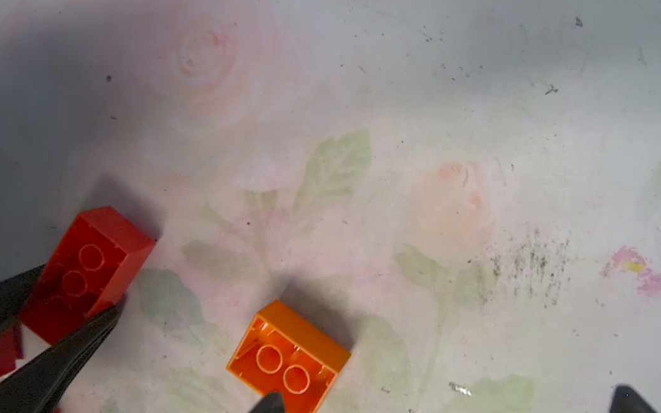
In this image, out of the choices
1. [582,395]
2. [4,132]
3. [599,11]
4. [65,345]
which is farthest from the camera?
[4,132]

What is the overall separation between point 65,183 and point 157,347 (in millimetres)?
102

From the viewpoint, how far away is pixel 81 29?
10.74 inches

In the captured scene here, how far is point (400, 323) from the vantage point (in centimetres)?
22.5

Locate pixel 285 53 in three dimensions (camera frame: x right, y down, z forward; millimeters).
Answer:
(-22, -75, 231)

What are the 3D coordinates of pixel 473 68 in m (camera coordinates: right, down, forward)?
(0.070, -0.063, 0.196)

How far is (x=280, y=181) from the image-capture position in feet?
0.79

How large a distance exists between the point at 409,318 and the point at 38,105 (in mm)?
239

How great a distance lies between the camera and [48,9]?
27.9 centimetres

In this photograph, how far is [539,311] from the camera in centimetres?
19.8

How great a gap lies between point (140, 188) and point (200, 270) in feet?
0.18

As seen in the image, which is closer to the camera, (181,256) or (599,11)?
(599,11)

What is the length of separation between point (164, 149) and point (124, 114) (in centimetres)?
3.0

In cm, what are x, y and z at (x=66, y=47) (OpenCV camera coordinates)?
(-14.3, -8.5, 27.8)

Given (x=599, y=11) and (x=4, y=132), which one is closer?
(x=599, y=11)

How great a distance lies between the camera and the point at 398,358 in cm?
22.7

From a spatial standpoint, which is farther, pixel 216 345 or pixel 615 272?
pixel 216 345

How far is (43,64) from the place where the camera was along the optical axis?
11.19 inches

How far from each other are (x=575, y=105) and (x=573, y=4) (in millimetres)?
46

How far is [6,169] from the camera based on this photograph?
30.1 cm

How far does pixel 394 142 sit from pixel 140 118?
0.14m

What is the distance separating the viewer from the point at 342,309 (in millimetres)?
236

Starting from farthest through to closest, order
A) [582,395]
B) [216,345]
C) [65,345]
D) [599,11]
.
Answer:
1. [216,345]
2. [65,345]
3. [582,395]
4. [599,11]
